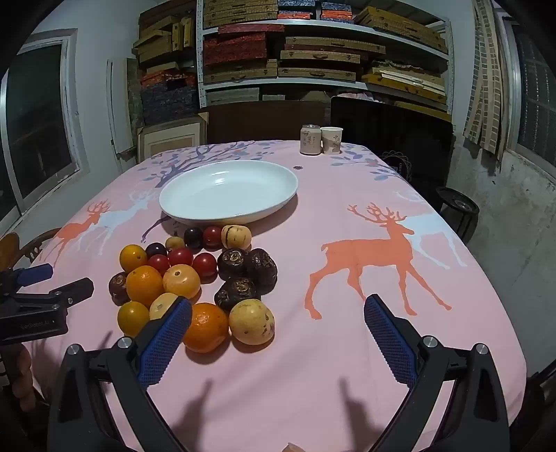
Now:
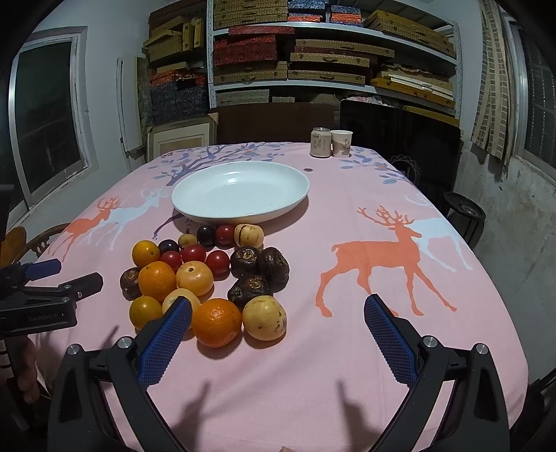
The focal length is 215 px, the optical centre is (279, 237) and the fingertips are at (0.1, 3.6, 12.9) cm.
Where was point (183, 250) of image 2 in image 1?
[170, 253]
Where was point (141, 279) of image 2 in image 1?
[128, 283]
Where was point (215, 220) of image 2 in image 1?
[203, 222]
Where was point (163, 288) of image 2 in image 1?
[150, 292]
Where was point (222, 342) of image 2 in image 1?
[208, 347]
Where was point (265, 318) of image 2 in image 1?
[251, 322]
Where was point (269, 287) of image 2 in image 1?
[256, 289]
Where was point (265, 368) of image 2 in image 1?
[256, 372]
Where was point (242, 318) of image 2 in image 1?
[228, 323]
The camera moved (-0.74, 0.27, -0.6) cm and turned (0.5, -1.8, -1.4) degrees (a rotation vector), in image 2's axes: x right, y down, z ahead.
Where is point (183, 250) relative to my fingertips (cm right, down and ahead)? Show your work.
Match in image 1: (170, 253)
Lens distortion: small
Without the rotation = (170, 253) rotated by (-0.5, 1.8, 1.4) degrees = (178, 252)
Parallax in x = 178 - 183 = -5 px, too small to triangulate
Estimated depth ≈ 25.1 cm
Right of the camera ≈ -12.1 cm
Down from the camera ≈ 1.7 cm
From the fingertips = (right, down, depth) - fingertips = (-12.1, 1.7, 25.1) - (0.1, 3.6, 12.9) = (-12.2, -1.9, 12.2) cm
Between the fingers? no
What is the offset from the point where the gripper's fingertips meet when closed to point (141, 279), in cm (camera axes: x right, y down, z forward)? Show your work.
Match in image 1: (128, 283)
Lens distortion: too large to triangulate
Estimated depth ≈ 19.5 cm
Right of the camera ≈ -15.1 cm
Down from the camera ≈ 4.5 cm
From the fingertips = (right, down, depth) - fingertips = (-15.1, 4.5, 19.5) - (0.1, 3.6, 12.9) = (-15.2, 0.9, 6.6) cm
Between the fingers? no
